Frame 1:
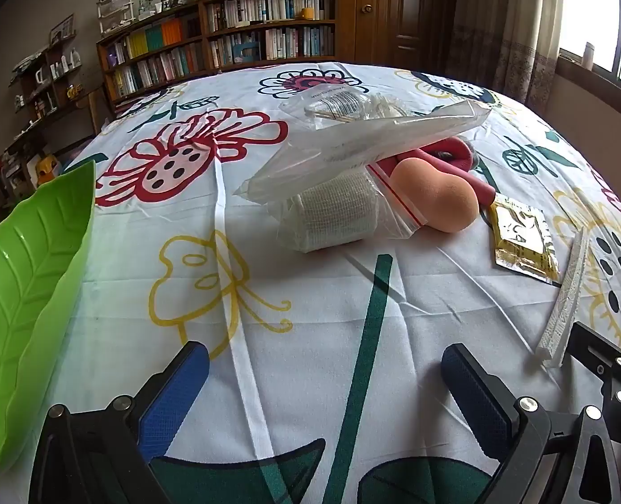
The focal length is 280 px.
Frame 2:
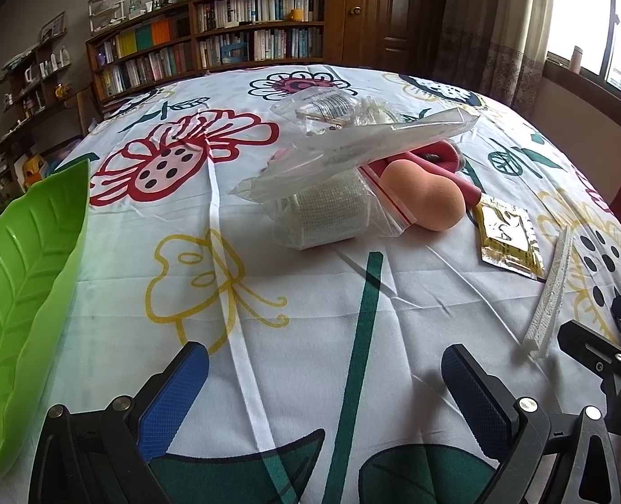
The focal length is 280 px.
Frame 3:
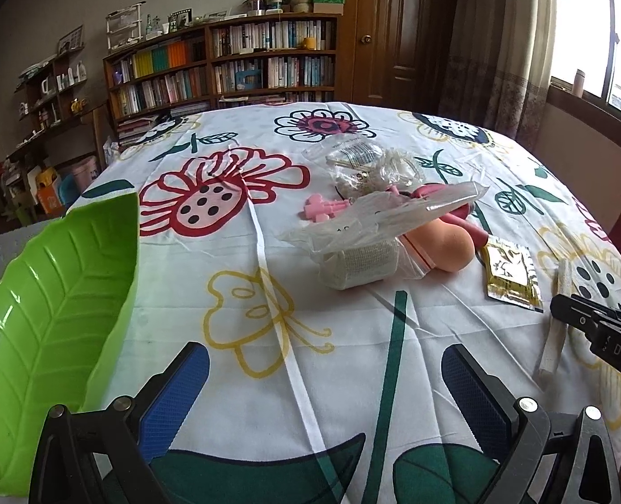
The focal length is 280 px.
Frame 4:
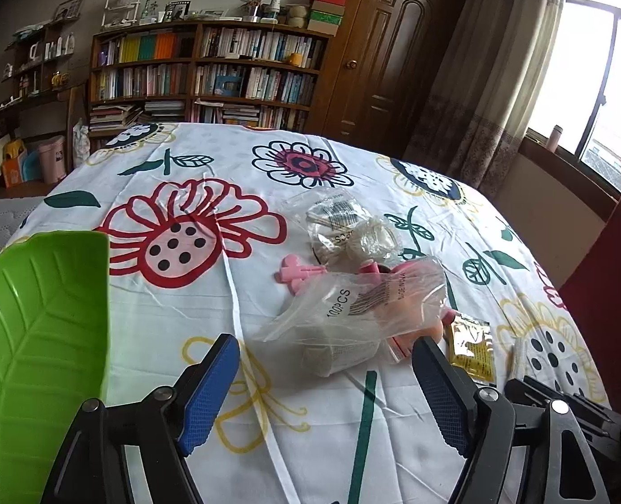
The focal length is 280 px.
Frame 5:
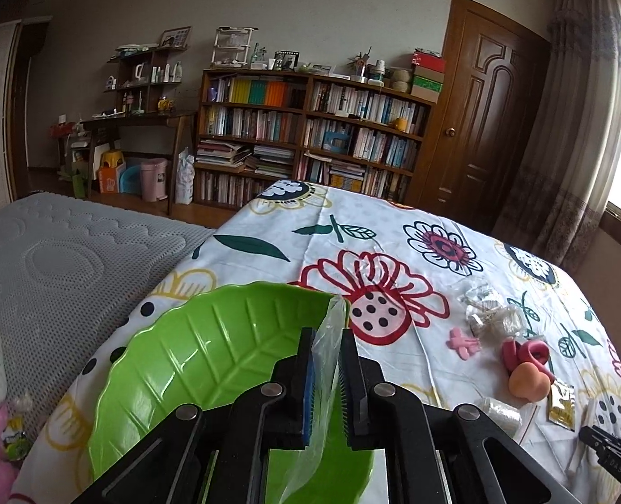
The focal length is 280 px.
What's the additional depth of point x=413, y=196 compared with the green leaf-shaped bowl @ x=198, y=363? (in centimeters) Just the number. 169.4
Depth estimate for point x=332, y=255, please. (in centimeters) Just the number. 36.5
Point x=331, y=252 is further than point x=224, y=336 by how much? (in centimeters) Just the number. 15.0
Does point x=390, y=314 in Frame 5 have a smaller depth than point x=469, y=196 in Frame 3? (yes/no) No
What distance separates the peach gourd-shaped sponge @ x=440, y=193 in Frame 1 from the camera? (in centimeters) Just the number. 13.0
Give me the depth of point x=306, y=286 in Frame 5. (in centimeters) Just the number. 30.5
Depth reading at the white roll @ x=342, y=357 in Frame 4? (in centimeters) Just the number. 15.3
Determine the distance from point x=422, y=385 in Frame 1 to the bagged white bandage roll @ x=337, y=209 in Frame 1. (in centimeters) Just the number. 8.5
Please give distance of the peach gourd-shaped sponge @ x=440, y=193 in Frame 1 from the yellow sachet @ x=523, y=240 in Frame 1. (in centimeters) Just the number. 7.4
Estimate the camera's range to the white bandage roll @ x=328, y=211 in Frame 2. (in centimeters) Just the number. 12.7
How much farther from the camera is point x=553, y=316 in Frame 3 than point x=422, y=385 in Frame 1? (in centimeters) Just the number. 4.9
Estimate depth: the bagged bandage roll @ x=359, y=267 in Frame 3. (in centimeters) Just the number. 15.5
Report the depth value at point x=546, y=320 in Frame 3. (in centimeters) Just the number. 14.9
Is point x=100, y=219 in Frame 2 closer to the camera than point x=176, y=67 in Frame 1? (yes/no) Yes
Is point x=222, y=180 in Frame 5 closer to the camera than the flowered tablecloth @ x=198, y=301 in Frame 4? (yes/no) No
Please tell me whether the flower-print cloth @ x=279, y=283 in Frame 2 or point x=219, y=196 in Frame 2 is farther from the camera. point x=219, y=196 in Frame 2
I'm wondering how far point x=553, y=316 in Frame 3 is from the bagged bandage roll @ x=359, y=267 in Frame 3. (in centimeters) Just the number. 16.4
